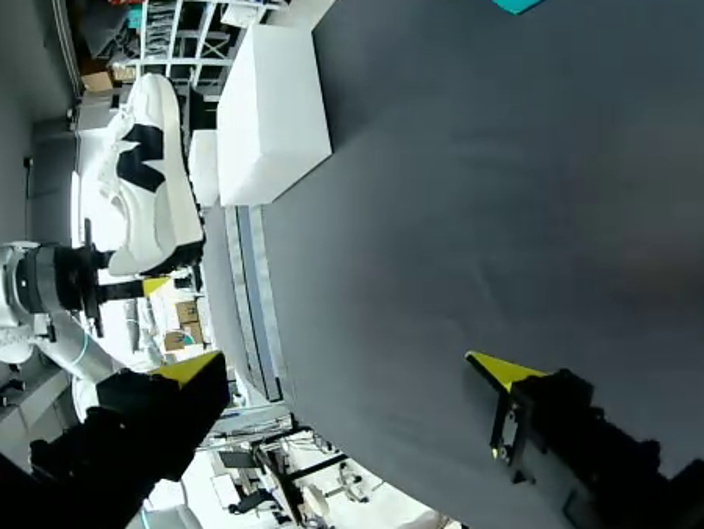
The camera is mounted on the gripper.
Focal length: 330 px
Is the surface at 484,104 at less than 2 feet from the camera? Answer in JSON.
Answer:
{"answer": true}
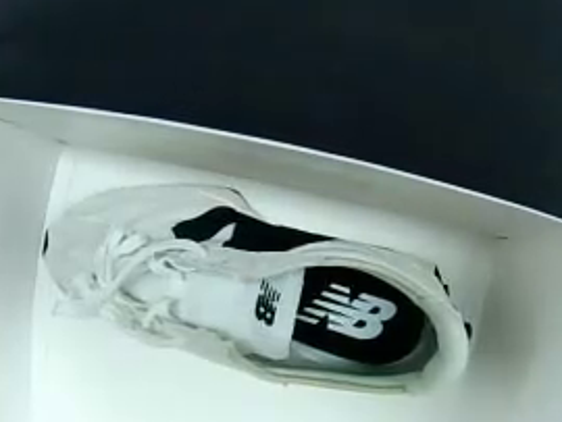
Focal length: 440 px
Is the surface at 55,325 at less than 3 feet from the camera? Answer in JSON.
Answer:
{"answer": true}
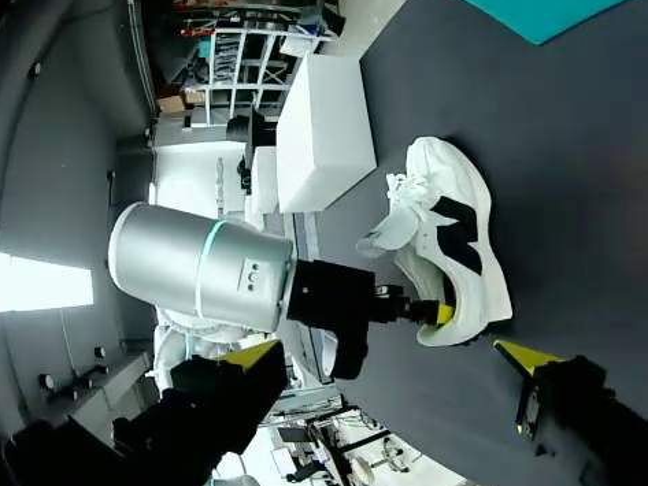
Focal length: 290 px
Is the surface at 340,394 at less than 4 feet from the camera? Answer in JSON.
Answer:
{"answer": false}
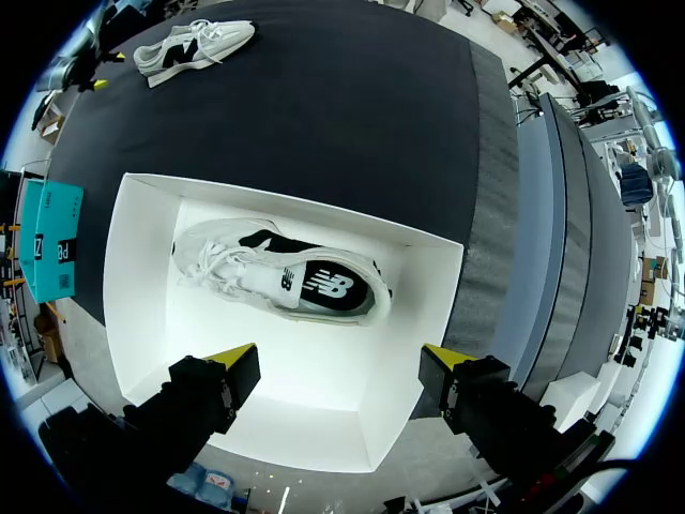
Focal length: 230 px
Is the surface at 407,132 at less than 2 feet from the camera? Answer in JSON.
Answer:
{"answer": true}
